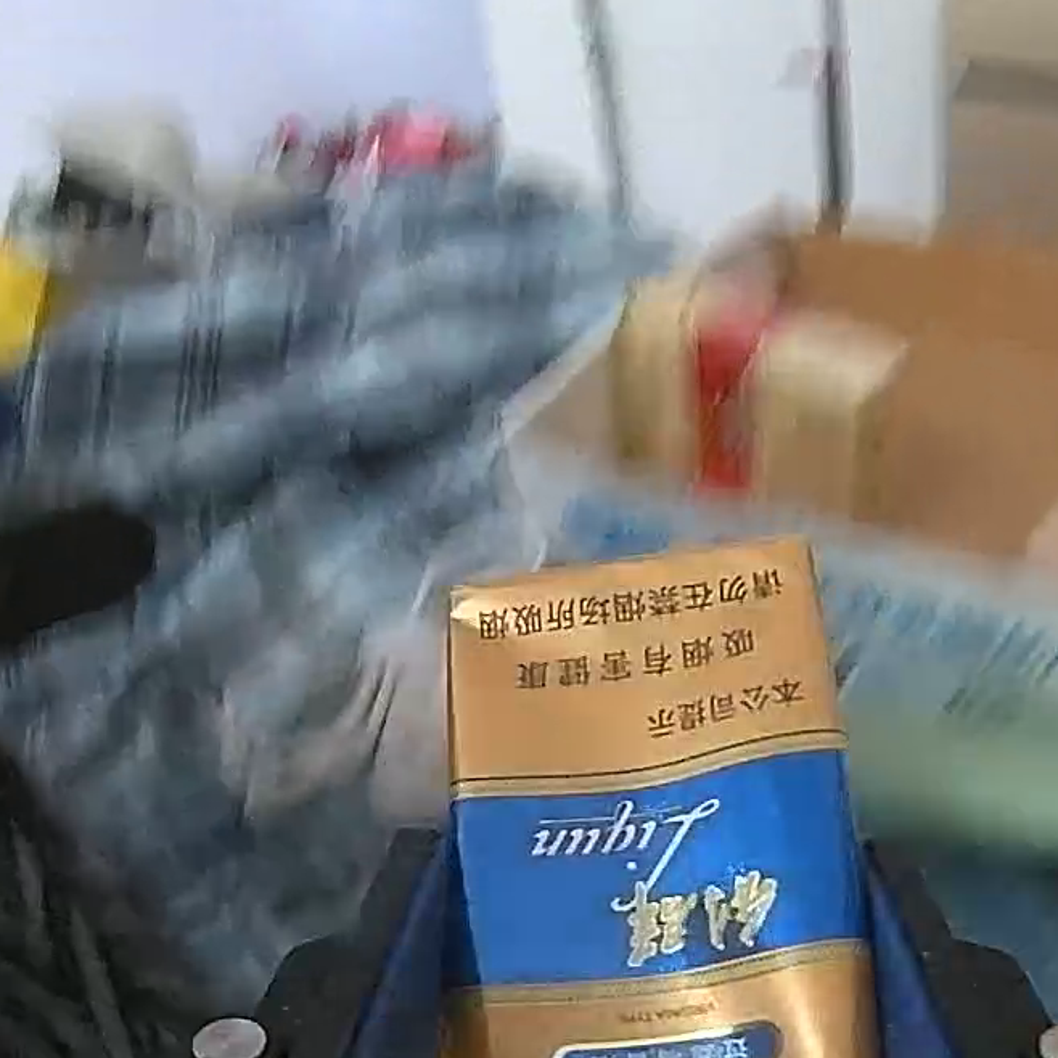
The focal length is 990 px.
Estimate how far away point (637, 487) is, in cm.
25.0
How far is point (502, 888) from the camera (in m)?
0.113
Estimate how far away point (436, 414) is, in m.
0.339
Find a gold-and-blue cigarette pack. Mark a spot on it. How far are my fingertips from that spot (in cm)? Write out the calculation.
Where the fingertips would meet: at (646, 876), depth ≈ 12.9 cm
Gold-and-blue cigarette pack: at (660, 898), depth ≈ 11.0 cm
Ahead = object depth − fingertip depth = 11.0 − 12.9 = -1.9 cm
Right of the fingertips ≈ 0.1 cm
Down from the fingertips ≈ -0.3 cm
Distance = √(ahead² + right² + down²) = √((-1.9)² + 0.1² + (-0.3)²) = 1.9 cm
